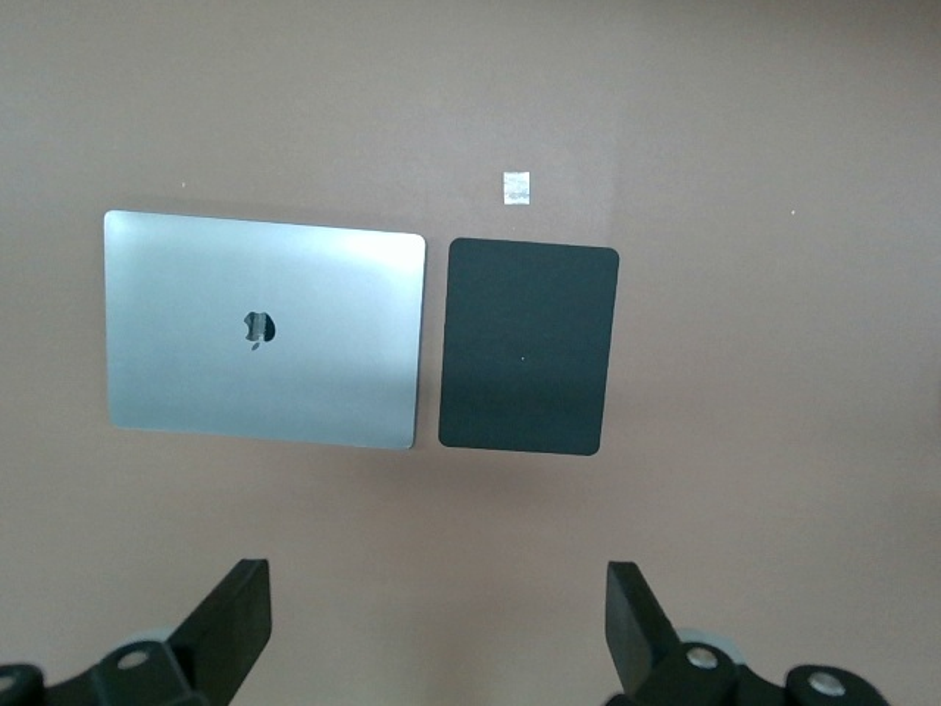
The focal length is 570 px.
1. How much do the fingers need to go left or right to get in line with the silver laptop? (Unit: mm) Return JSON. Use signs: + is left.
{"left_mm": 203}
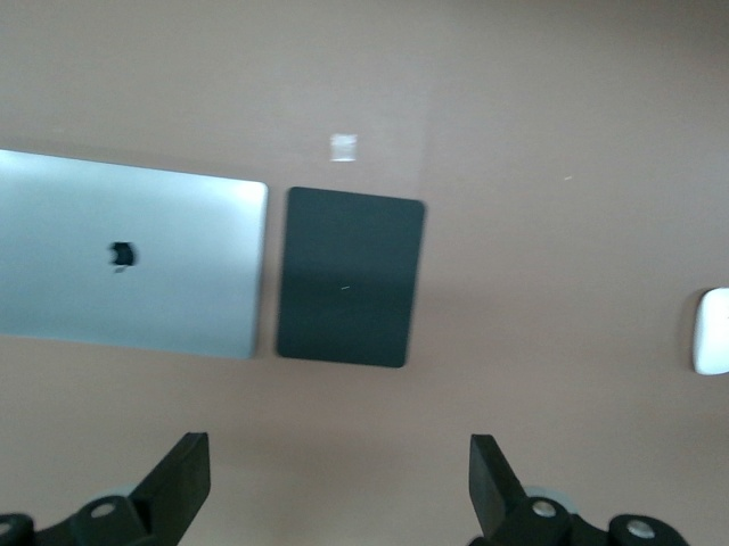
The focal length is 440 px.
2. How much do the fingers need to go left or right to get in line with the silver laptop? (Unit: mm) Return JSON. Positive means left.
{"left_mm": 262}
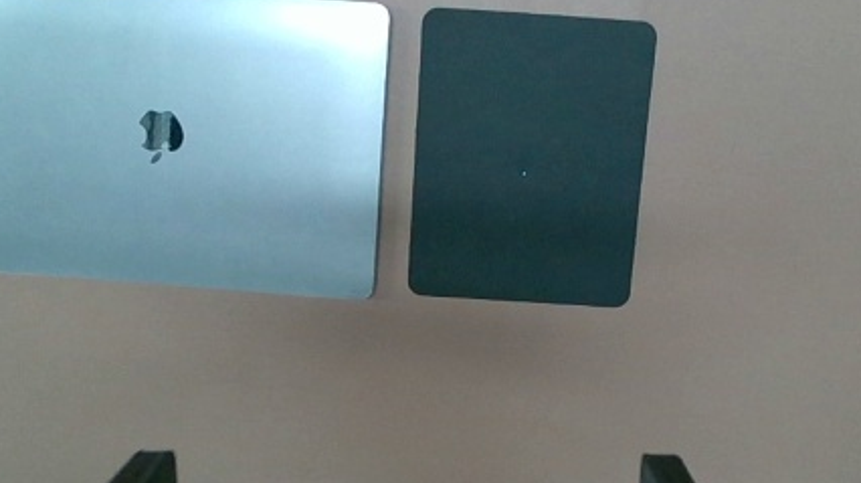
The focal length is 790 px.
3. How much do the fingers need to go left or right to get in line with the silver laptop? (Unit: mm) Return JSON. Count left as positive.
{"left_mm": 205}
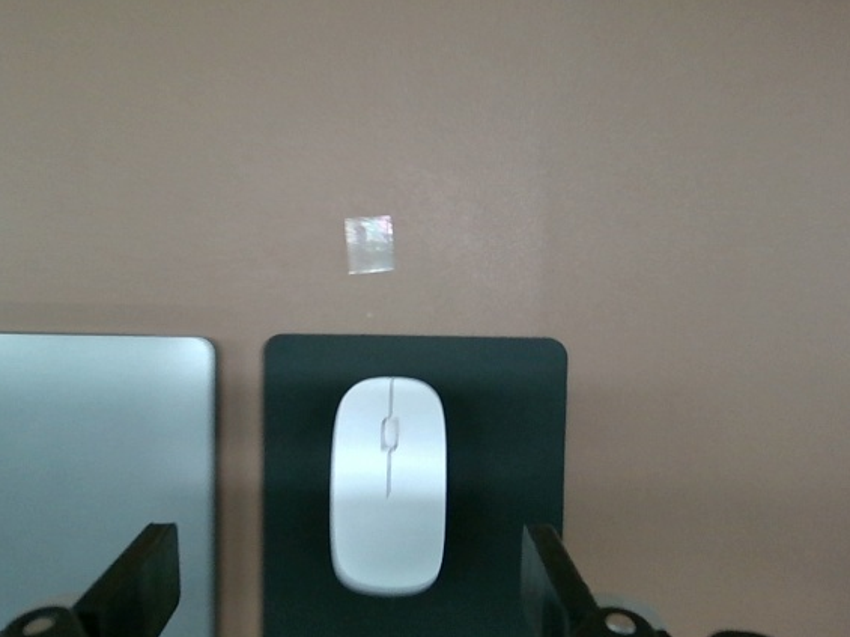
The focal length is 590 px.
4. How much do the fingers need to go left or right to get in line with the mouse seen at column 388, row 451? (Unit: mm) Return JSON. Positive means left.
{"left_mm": -10}
